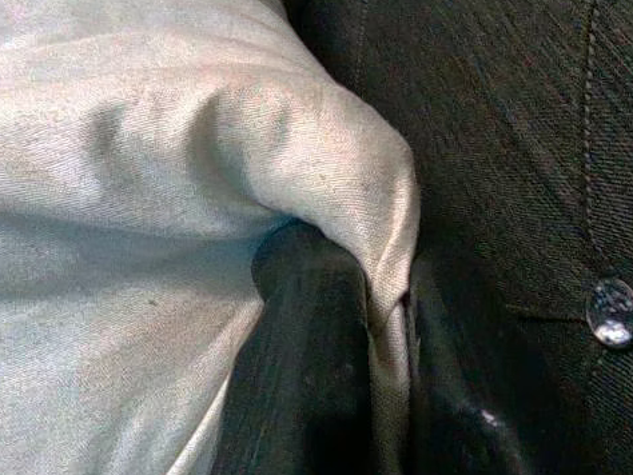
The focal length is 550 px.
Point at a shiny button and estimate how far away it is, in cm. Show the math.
Location: (614, 310)
Edges: (614, 276), (614, 348)
Apparent size = 348 - 276 = 72 px
Actual size ~ 1.8 cm
Distance from the camera = focal length * actual size / apparent size = 550 * 1.8 / 72 = 13.8 cm
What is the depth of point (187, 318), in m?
0.10
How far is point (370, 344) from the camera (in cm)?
7.5
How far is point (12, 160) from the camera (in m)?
0.08
